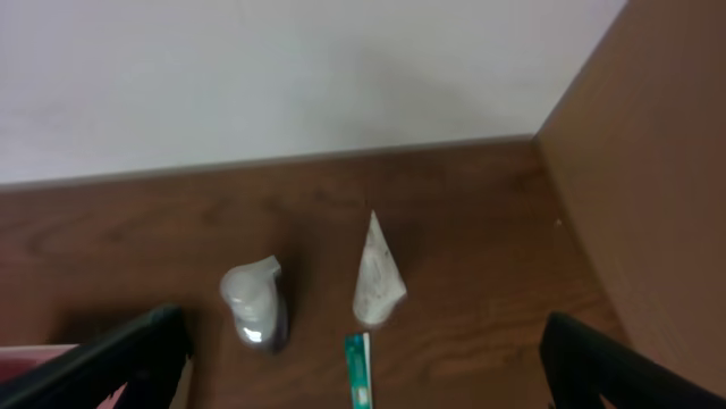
Tell me the gap between the fingertips and the green-and-white Dettol soap packet at column 356, row 341.
Options: 338.2 centimetres | 39.6 centimetres | 165.5 centimetres | 81.0 centimetres

39.6 centimetres

